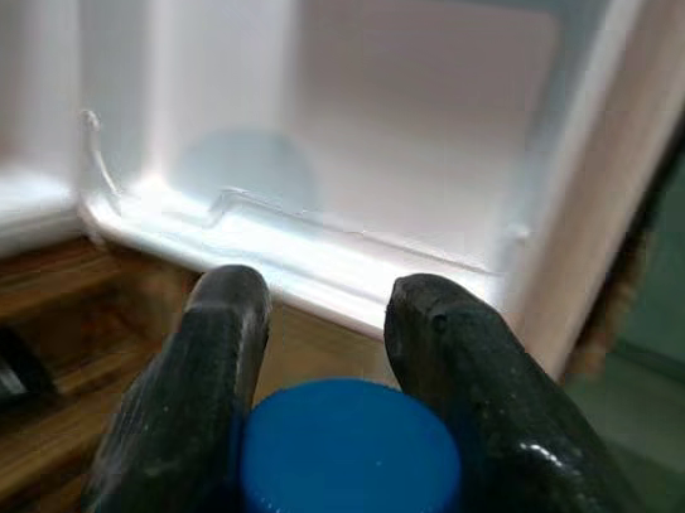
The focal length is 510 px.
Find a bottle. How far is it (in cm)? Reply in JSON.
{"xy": [348, 466], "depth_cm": 6.1}
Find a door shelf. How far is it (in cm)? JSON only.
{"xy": [295, 246], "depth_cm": 35.5}
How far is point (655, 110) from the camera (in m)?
0.23
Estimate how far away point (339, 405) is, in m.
0.07
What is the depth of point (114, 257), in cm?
48.1
